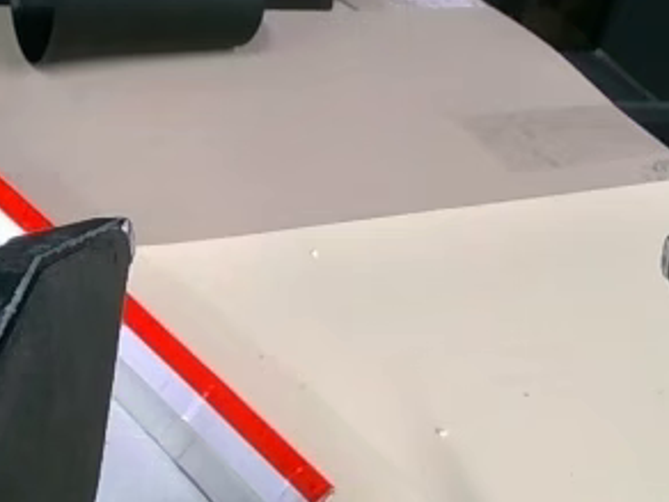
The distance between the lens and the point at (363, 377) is 27.0 cm.
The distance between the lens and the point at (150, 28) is 41.1 cm.
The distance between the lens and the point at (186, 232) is 32.7 cm.
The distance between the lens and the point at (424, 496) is 23.8 cm.
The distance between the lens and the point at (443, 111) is 46.9 cm.
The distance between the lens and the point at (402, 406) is 26.3 cm.
